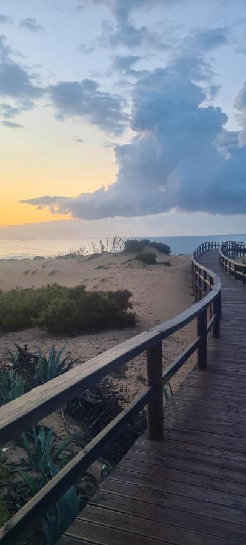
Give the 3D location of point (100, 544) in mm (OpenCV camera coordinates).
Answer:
(-126, 1512, 2203)

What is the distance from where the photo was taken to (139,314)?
1505 cm

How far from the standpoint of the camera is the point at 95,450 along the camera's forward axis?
2416mm

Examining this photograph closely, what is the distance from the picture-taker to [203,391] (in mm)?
4812

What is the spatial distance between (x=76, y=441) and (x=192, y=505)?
1959 mm

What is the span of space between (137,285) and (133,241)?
17170 millimetres

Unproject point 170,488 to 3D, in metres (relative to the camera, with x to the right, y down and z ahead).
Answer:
(0.33, 1.51, 2.77)

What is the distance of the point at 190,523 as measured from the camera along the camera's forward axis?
2406mm

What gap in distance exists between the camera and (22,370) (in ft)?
19.3

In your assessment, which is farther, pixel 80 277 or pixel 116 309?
pixel 80 277

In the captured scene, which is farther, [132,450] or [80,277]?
[80,277]

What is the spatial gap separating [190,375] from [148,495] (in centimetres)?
291

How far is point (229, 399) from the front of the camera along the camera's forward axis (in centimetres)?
450

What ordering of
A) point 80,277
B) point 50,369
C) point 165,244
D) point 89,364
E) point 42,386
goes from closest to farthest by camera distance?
point 42,386
point 89,364
point 50,369
point 80,277
point 165,244

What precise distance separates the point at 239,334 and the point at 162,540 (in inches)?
236

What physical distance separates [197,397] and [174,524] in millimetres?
2287

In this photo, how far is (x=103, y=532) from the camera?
230cm

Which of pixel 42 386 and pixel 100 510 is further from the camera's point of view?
pixel 100 510

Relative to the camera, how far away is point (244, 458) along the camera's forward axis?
3.20m

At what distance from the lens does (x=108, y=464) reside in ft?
13.2

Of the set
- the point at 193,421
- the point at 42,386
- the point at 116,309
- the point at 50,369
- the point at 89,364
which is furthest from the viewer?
the point at 116,309

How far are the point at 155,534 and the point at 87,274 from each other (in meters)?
25.4

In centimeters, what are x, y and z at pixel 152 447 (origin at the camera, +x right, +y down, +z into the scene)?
(26, 149, 338)
